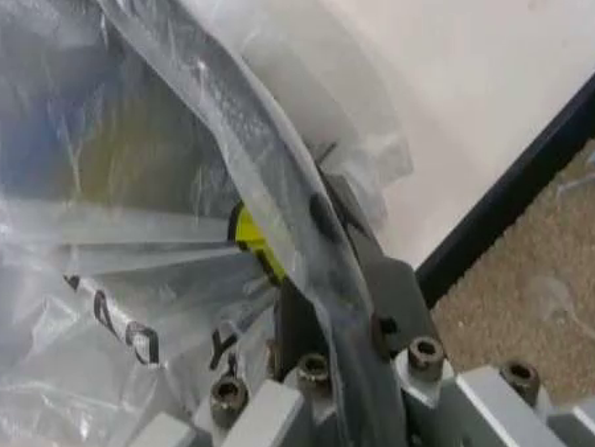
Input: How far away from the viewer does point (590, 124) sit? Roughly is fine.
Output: 0.45 metres.
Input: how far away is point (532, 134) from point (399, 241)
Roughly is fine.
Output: 0.16 metres.
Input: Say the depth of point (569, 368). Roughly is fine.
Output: 0.39 metres.
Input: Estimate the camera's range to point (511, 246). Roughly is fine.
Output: 0.47 metres.
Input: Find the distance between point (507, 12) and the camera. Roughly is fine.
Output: 0.38 metres.
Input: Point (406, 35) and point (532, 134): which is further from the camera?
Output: Point (532, 134).
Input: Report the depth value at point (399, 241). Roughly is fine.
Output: 0.46 metres.
